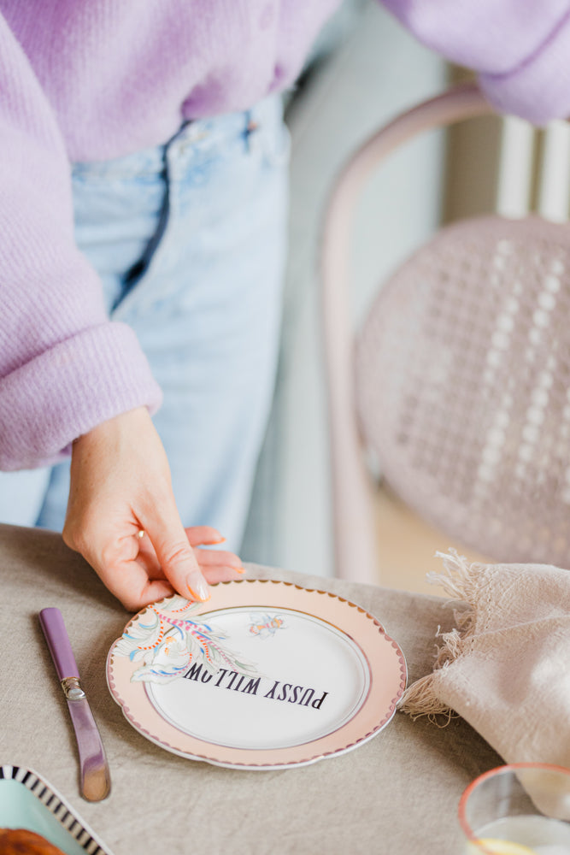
<question>Determine the length of the decorative plate located at x=255, y=675. Report lengths in mm. Roughly is fine.</question>
<answer>219 millimeters</answer>
<question>If you measured straight from the butter knife located at x=77, y=708 to the decorative plate located at x=255, y=675 with a ruler, what would you get? Report lengths in mm. Roughly is fine.</question>
<answer>132 millimeters</answer>
